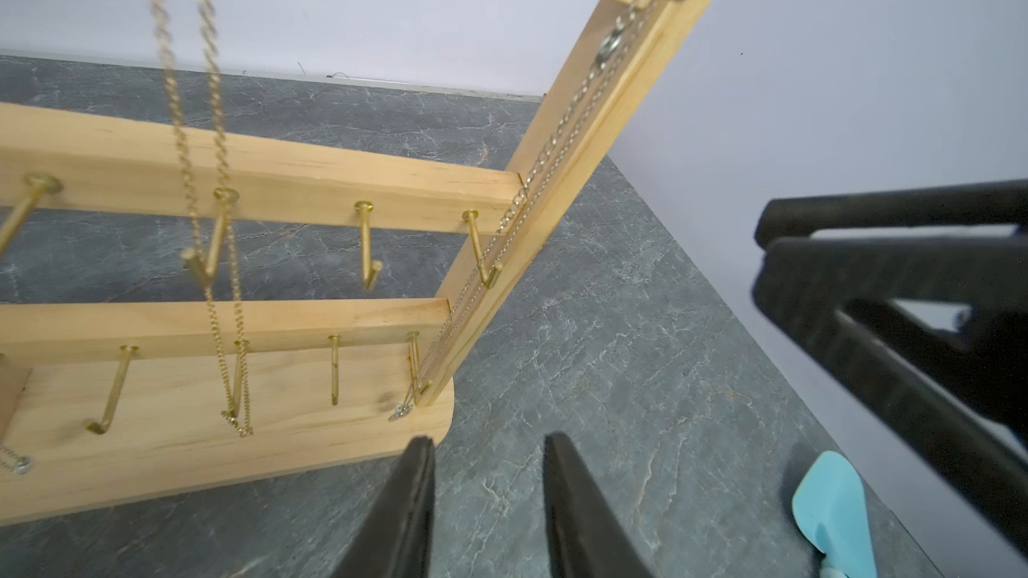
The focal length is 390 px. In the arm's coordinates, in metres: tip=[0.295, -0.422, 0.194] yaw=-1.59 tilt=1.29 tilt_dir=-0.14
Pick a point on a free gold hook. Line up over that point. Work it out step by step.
Free gold hook: at (43, 184)
Spot straight below the gripper: (360, 570)
Offset right in the picture: about -0.119 m
Offset up in the picture: about 0.048 m
Picture right, in the arm's axes = (cos(yaw), sin(yaw)) = (cos(-1.59), sin(-1.59)) = (-0.019, -1.000)
Picture up, in the arm's axes = (-sin(yaw), cos(yaw)) = (1.000, -0.019)
Move = offset right * picture right + offset up * picture up = -0.119 * (-0.019, -1.000) + 0.048 * (1.000, -0.019) = (0.050, 0.118) m
Goal = tip + move = (0.295, -0.422) + (0.050, 0.118) = (0.345, -0.304) m
Distance to move = sqrt(0.050^2 + 0.118^2) = 0.128 m
Lined up already (within 0.02 m)? 0.128 >= 0.02, so no
